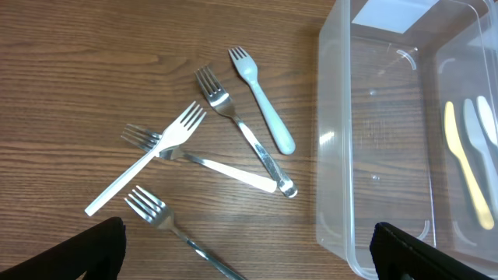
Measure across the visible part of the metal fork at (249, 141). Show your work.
Real size ≈ 19.9 cm
Edges: (197, 69), (290, 197)
Apparent size = √((290 − 197)² + (197 − 69)²) = 158 px
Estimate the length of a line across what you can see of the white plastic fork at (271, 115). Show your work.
Real size ≈ 15.8 cm
Edges: (236, 47), (291, 153)
Apparent size = √((291 − 236)² + (153 − 47)²) = 119 px
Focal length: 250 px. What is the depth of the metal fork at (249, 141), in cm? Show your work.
Distance from the camera = focal length × real size / apparent size = 250 × 19.9 / 158 = 31.5 cm
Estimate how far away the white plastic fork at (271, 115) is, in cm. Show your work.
Distance from the camera = focal length × real size / apparent size = 250 × 15.8 / 119 = 33.2 cm
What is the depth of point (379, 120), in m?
0.349
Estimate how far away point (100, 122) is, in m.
0.295
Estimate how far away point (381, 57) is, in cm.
37.4
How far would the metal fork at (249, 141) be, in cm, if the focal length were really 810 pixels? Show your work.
Distance from the camera = focal length × real size / apparent size = 810 × 19.9 / 158 = 102.0 cm
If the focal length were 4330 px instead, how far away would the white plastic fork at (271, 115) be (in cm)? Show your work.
Distance from the camera = focal length × real size / apparent size = 4330 × 15.8 / 119 = 574.9 cm
